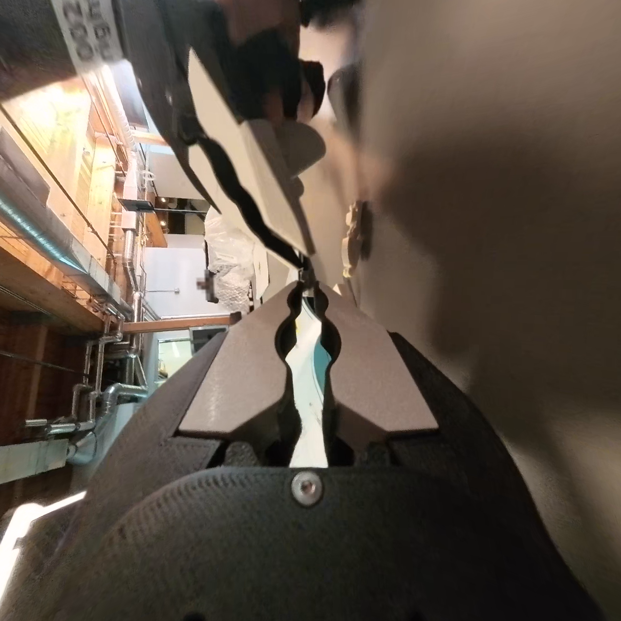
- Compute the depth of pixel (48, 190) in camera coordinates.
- Roughly 9 feet from the viewpoint.
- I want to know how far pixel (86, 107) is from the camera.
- Depth: 15 feet.
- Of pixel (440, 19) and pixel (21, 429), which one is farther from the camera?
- Pixel (21, 429) is further.
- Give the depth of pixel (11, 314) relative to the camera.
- The depth is 11 feet.
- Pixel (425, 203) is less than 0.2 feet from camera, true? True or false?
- false
